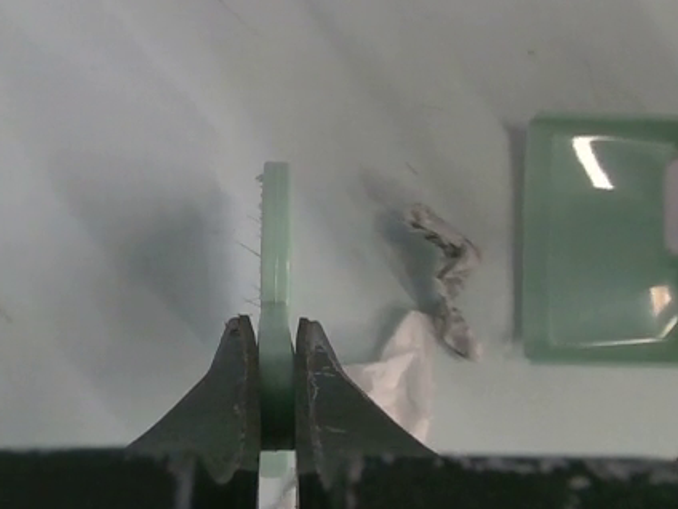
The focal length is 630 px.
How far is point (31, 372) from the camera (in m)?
0.327
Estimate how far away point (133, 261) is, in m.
0.337
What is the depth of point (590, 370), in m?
0.370
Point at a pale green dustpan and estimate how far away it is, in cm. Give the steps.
Pixel: (606, 292)
Opposite edges: (645, 117), (645, 362)
Apparent size = 362 - 117 = 245 px
Actual size: about 14.9 cm
Distance = focal length * actual size / apparent size = 630 * 14.9 / 245 = 38.3 cm
